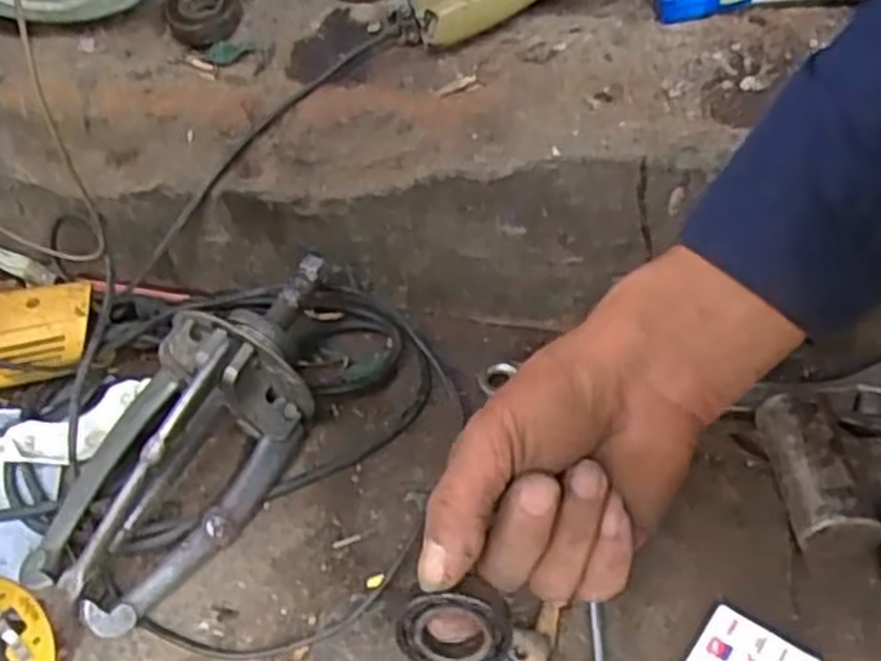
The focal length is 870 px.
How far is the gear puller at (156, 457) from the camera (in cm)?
50.1
